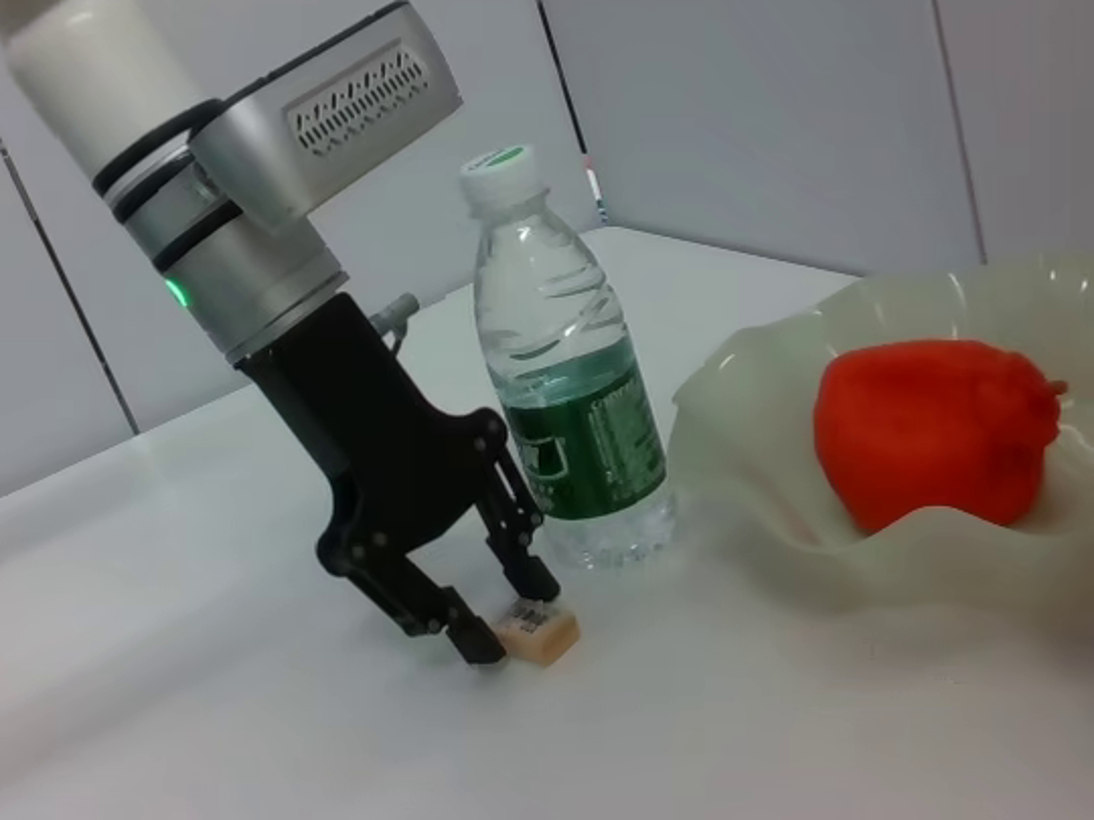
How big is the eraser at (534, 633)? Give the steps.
Real size ~ 2.8 cm
Opposite edges: (510, 658), (562, 606)
Apparent size = sqrt((562 - 510)**2 + (658 - 606)**2) = 74 px
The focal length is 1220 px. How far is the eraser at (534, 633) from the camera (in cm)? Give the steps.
Distance from the camera = focal length * real size / apparent size = 1220 * 2.8 / 74 = 46.2 cm
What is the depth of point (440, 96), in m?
0.400
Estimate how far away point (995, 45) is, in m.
0.559
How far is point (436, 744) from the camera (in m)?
0.448
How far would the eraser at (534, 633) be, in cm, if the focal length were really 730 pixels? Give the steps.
Distance from the camera = focal length * real size / apparent size = 730 * 2.8 / 74 = 27.6 cm
